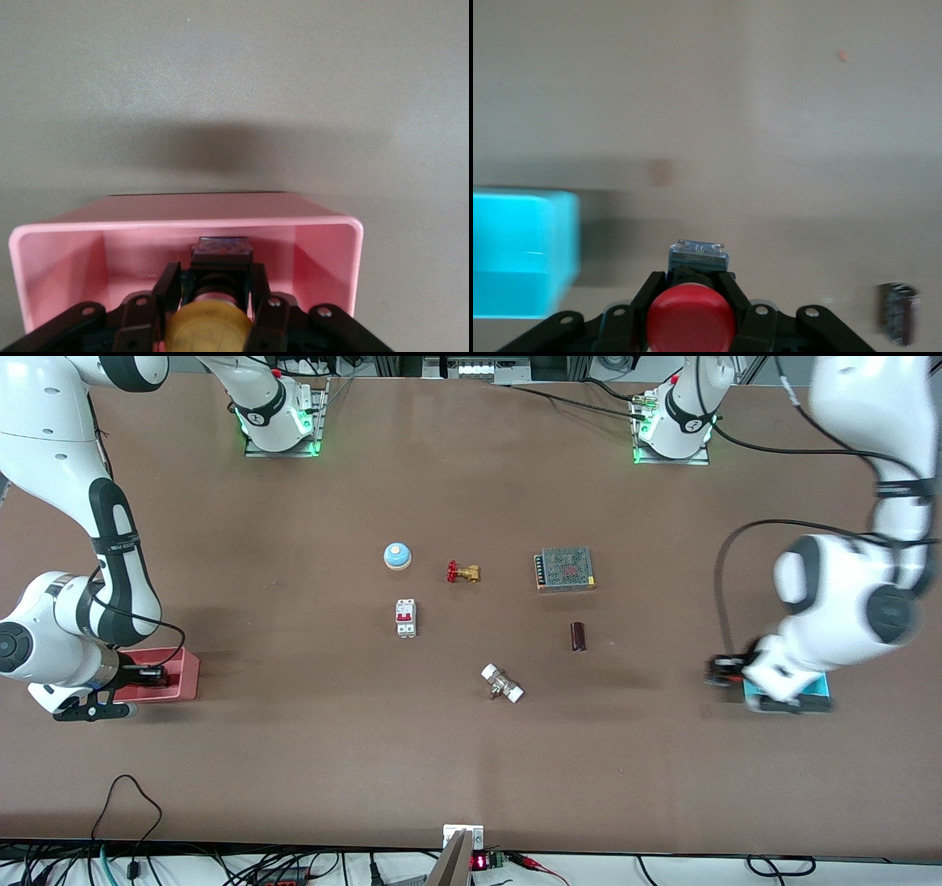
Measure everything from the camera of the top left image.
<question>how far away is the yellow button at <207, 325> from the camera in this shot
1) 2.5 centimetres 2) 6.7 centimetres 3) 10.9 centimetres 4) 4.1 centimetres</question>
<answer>3)</answer>
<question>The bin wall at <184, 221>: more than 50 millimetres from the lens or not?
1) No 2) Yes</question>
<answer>2)</answer>
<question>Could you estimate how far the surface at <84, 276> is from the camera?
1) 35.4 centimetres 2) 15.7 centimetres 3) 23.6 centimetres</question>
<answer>2)</answer>
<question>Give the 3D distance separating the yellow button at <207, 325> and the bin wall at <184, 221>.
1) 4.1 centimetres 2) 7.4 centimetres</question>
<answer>1)</answer>
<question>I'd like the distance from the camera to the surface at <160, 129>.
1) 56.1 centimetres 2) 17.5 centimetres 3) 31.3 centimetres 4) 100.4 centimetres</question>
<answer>2)</answer>
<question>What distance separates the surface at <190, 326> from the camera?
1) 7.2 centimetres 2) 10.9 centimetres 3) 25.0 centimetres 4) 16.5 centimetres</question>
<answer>2)</answer>
